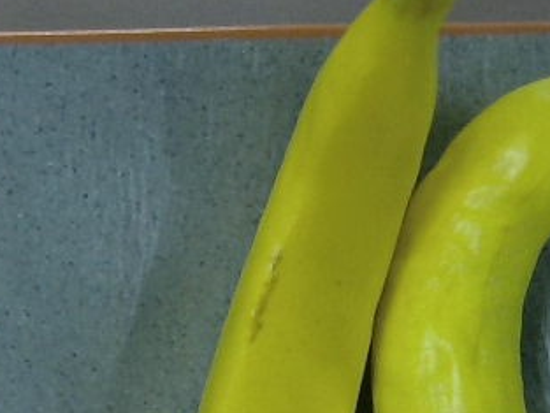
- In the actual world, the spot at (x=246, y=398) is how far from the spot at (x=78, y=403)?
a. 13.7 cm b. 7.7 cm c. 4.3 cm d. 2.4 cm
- c.
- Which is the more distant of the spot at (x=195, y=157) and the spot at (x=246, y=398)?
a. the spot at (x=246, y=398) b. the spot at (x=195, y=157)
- b.
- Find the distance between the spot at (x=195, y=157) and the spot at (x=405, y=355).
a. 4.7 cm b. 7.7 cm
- b.
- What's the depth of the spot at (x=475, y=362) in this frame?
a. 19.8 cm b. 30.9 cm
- a.
